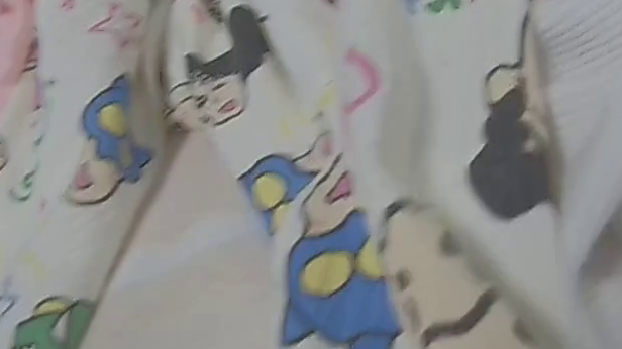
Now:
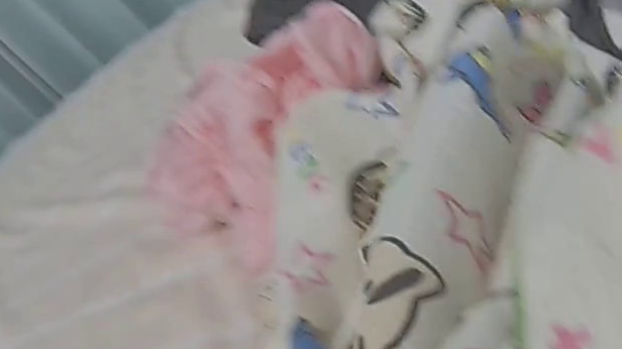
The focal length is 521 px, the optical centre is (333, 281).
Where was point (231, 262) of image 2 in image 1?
out of view
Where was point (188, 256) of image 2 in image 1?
out of view
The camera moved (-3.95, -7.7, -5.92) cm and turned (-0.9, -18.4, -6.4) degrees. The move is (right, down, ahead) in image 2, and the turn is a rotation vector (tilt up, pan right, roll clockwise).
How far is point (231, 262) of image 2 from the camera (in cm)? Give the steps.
Match in image 1: out of view, so can't triangulate
Depth ~ 39.3 cm
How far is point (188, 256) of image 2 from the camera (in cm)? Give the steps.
Match in image 1: out of view, so can't triangulate
Depth ~ 43.6 cm
